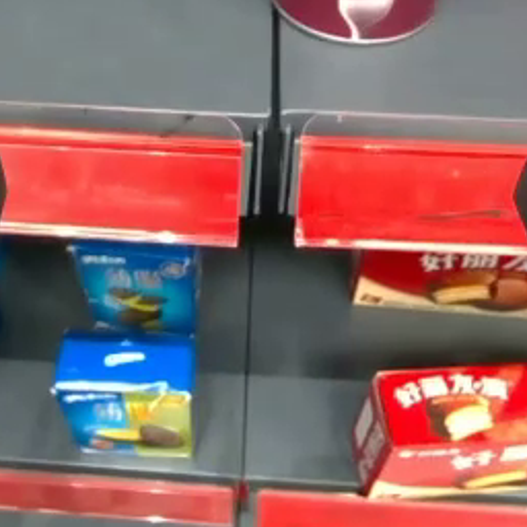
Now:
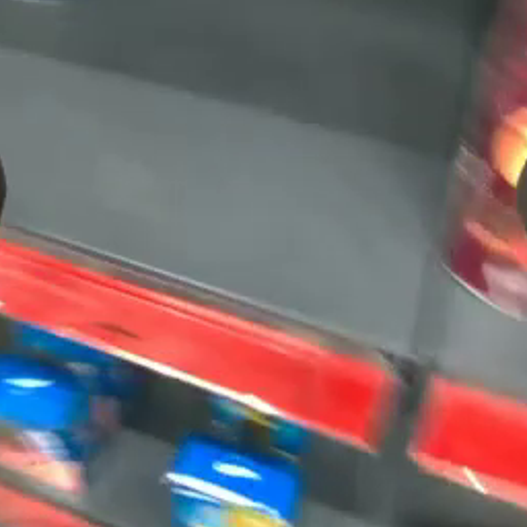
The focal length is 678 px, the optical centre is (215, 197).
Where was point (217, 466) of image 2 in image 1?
[108, 361]
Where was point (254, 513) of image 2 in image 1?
[152, 395]
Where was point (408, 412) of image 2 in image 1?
[280, 187]
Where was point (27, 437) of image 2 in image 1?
out of view
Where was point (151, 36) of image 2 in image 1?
out of view
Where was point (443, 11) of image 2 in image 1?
out of view
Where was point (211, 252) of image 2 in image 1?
out of view
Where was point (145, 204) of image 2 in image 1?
out of view
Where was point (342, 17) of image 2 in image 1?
out of view
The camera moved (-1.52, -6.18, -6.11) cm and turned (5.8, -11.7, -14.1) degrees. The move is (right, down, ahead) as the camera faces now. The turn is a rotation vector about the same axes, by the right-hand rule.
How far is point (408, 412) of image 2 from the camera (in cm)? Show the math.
Match in image 1: (280, 187)
Lens distortion: small
With the camera's turn undone = (280, 187) rotated by (-5.8, 11.7, 14.1) degrees = (416, 291)
Parallax in y = 291 - 412 = -121 px
Pixels from centre = 291 - 197 = 94 px
Depth = (focal length × move down - pixels from centre × move ahead) / parallax = (678 × (-6.18) - 94 × (-6.11)) / (-121) = (-4190.04 - (-574.34)) / (-121) = -3615.7 / (-121) = 29.9 cm
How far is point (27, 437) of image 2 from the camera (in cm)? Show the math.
Match in image 1: out of view, so can't triangulate
Depth ≈ 57.2 cm
